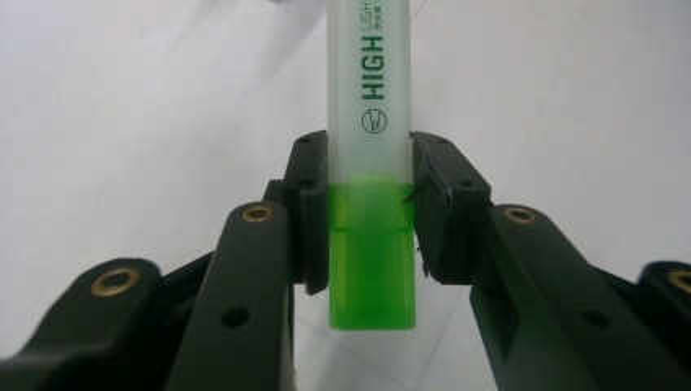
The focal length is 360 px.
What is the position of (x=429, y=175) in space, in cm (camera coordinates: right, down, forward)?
(2.1, -0.5, 8.8)

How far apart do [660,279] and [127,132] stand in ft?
0.703

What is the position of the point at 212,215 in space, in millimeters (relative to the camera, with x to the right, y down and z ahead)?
(-63, 10, 167)

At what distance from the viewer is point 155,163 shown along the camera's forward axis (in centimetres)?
17.7

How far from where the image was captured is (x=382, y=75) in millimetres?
92

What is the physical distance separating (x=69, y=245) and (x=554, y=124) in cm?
25.0

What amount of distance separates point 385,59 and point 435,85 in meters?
0.118

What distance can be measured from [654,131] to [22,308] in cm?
31.9

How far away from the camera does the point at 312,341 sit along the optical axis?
0.479ft

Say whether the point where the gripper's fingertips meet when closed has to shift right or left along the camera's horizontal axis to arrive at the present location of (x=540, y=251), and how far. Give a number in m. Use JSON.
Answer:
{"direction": "right", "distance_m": 0.032}

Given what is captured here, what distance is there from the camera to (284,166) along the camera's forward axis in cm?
17.8

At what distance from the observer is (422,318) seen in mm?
150

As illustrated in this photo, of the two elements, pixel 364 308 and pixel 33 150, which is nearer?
pixel 364 308

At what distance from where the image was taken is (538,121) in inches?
7.56

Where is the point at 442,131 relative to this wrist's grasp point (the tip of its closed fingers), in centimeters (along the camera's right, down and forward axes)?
(4.7, -3.0, 8.0)

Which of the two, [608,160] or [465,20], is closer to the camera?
[608,160]

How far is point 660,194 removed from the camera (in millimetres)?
176

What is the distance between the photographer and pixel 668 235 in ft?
0.550

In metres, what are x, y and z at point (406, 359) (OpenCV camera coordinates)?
(0.025, 0.067, 0.144)

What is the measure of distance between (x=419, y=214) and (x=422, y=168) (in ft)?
0.039

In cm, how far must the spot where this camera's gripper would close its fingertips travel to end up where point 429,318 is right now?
7.8

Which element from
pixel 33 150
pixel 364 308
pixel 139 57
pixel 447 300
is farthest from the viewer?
pixel 139 57

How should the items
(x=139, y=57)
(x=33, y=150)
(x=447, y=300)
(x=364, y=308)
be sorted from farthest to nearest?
(x=139, y=57) > (x=33, y=150) > (x=447, y=300) > (x=364, y=308)

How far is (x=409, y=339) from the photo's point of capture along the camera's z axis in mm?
147

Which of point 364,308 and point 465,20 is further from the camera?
point 465,20

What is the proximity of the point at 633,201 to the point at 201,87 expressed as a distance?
0.764 feet

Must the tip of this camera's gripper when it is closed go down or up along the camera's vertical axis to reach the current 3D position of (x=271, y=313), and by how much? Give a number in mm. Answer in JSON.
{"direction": "down", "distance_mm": 23}
